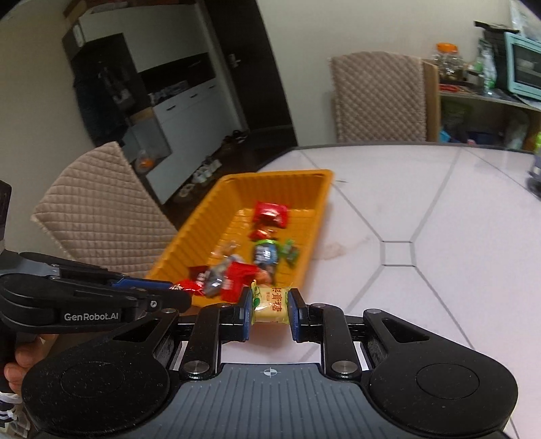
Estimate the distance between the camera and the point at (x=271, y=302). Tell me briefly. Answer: It's about 0.14 m away.
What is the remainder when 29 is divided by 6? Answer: The remainder is 5
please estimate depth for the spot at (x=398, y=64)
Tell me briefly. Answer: Roughly 0.82 m.
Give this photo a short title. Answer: Gripper above a white table
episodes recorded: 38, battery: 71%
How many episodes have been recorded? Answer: 38 episodes have been recorded.
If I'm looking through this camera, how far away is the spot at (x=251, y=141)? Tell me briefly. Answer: 2.96 m, roughly.
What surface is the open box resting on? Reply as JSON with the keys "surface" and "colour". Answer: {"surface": "table", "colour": "white"}
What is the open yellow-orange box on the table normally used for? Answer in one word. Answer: Storage
